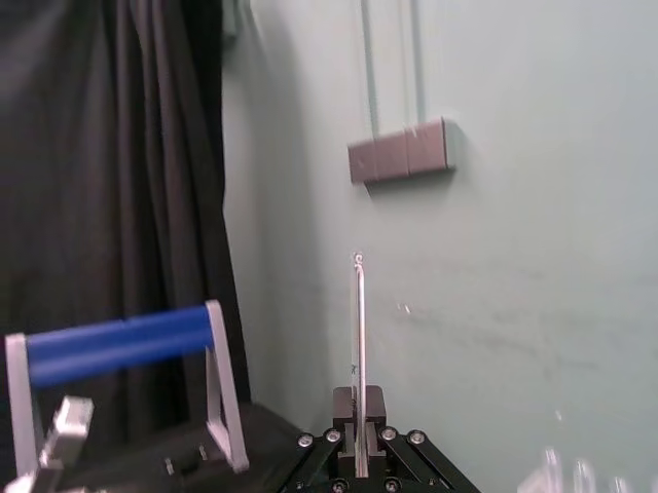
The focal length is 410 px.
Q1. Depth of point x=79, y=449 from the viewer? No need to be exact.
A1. 14 inches

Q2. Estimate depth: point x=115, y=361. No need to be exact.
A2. 24 inches

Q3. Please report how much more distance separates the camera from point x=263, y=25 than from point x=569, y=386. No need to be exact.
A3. 23 inches

